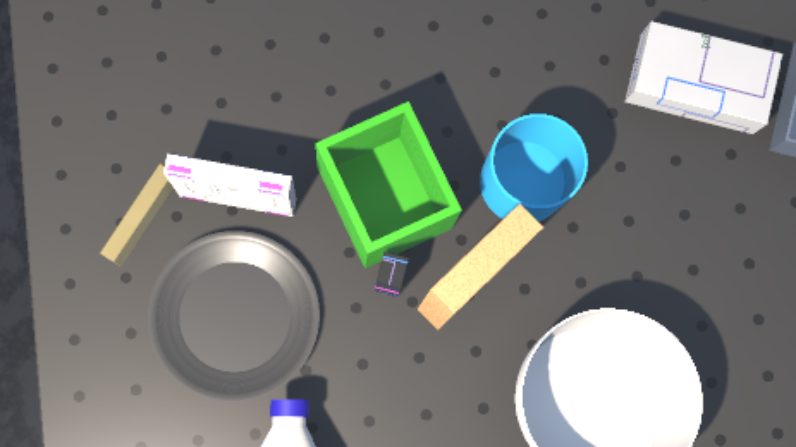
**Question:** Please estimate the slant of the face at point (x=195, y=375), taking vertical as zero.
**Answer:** 68 degrees

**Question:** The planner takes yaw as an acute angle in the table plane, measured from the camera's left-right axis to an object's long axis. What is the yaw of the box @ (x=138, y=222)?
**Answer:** 58 degrees

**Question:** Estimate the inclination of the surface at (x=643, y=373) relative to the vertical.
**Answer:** 90 degrees

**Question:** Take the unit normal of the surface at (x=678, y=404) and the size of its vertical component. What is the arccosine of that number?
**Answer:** 81 degrees

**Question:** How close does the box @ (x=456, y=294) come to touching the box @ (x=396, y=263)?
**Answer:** 0.019 meters

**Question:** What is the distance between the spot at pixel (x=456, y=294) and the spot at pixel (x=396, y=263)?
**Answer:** 0.076 meters

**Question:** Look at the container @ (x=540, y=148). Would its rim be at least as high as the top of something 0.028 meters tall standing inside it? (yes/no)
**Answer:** yes

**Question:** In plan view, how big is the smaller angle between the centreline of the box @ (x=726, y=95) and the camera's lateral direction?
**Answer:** 14 degrees

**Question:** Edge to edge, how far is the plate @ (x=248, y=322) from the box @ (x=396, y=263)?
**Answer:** 0.046 meters

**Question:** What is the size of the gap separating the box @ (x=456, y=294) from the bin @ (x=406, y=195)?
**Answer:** 0.028 meters

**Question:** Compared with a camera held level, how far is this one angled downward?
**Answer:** 77 degrees

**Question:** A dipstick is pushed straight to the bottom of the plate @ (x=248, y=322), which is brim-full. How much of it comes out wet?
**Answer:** 0.008 meters

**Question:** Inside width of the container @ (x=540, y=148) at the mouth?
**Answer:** 0.069 meters

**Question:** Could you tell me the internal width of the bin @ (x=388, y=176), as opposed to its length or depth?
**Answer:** 0.065 meters

